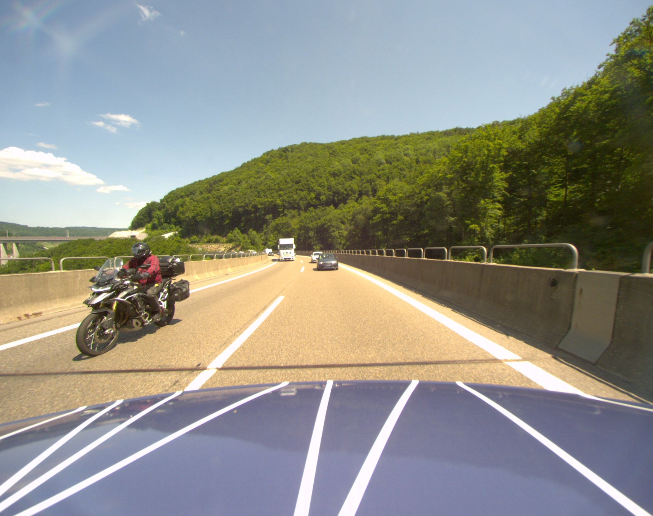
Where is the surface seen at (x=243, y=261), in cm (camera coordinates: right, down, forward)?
(-860, 34, 2615)

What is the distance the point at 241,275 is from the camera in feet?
62.0

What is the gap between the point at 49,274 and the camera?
7265 millimetres

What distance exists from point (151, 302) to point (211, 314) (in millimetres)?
2507

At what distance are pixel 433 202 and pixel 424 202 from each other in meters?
13.6

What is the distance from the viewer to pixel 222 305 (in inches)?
328

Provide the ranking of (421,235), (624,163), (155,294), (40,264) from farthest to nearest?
(421,235)
(624,163)
(40,264)
(155,294)

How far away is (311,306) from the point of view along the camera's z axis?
25.5 ft

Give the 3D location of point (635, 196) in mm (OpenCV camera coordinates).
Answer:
(48813, -9687, 39012)

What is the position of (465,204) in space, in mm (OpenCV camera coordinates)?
(29144, -11282, 52565)

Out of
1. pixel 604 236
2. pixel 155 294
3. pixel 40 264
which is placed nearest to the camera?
pixel 155 294

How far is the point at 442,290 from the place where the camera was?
7390 mm

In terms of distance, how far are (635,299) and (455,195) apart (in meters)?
67.0

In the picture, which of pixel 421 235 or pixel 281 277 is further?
pixel 421 235

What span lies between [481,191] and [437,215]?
10301 mm

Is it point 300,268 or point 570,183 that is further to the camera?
point 570,183

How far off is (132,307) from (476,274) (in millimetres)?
6918

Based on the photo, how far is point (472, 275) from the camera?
5909 mm

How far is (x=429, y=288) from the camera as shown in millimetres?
8181

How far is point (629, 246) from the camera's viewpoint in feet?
110

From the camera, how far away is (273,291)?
1090 cm

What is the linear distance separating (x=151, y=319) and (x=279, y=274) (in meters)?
14.0

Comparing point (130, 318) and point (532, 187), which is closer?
point (130, 318)
